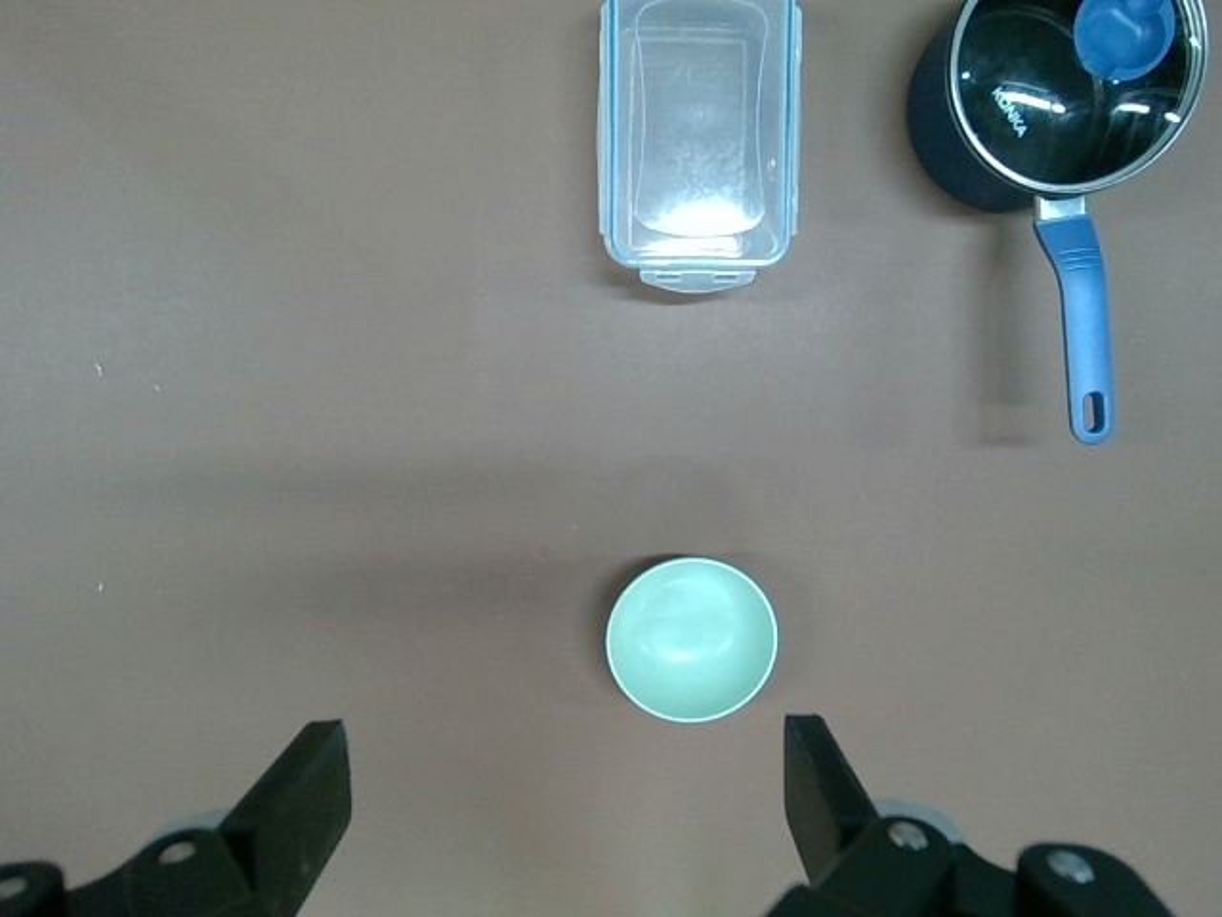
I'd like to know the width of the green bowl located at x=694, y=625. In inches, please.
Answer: 5.3 inches wide.
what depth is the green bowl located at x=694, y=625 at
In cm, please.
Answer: 61.8 centimetres or so.
